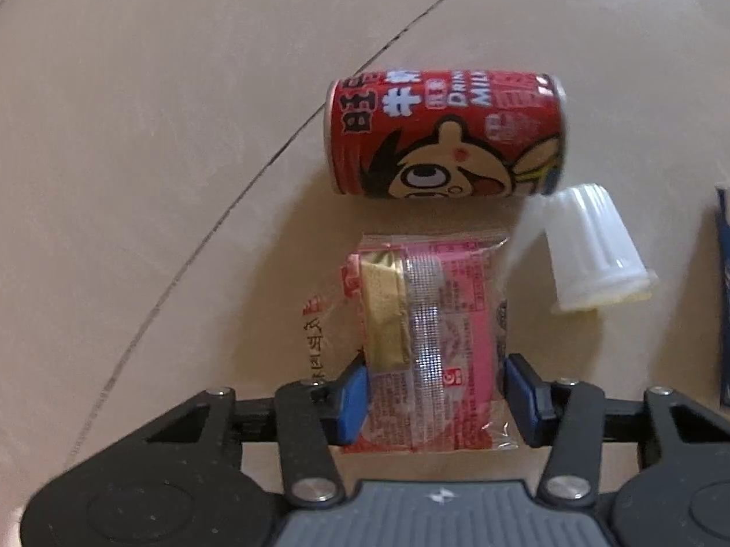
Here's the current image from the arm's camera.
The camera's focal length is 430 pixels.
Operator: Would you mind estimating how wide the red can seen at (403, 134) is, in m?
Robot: About 0.047 m, judging by the image.
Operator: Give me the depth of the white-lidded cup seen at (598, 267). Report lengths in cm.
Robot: About 15.6 cm from the camera.
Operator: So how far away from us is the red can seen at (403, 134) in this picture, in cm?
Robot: Estimated at 14.2 cm.
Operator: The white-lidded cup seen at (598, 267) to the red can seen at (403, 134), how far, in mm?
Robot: It comes to 88 mm.
